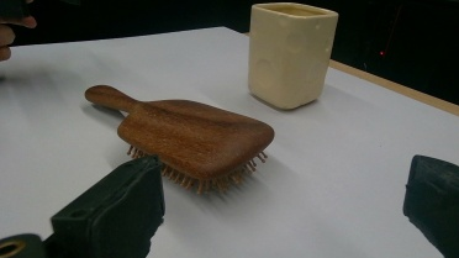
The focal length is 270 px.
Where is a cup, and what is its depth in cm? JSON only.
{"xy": [293, 27], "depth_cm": 27.5}
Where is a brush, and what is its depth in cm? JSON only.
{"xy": [207, 141], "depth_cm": 18.5}
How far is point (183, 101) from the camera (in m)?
0.25
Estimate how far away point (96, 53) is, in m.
0.45
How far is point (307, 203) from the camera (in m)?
0.22
